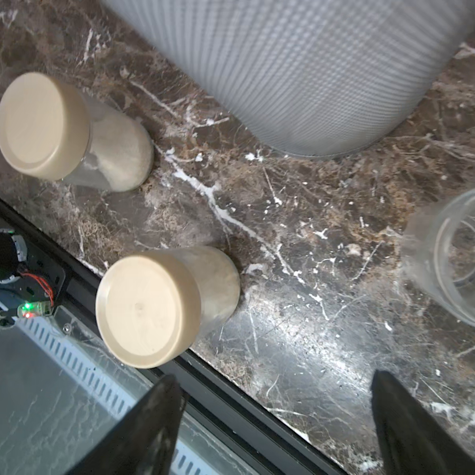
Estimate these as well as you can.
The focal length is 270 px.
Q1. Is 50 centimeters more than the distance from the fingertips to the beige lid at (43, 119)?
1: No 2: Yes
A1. 2

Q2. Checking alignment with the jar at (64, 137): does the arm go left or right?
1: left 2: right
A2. 1

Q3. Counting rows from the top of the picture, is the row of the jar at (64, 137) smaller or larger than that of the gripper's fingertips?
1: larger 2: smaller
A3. 2

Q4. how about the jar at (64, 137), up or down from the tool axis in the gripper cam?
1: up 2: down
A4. 1

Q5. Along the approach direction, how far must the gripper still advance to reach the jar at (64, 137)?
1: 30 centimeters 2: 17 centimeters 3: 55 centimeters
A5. 2

